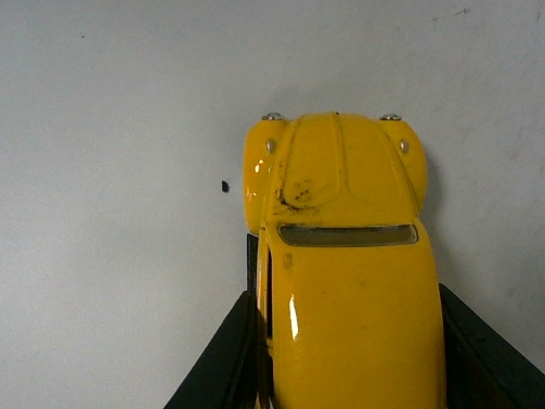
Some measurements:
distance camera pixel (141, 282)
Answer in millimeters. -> 118 millimeters.
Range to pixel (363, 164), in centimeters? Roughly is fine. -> 10 centimeters.
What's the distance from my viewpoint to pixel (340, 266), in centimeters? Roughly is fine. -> 8 centimeters.
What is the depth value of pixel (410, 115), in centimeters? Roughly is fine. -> 12 centimeters.
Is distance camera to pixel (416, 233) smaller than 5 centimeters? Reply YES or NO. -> NO.
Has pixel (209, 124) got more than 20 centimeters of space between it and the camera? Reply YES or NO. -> NO.
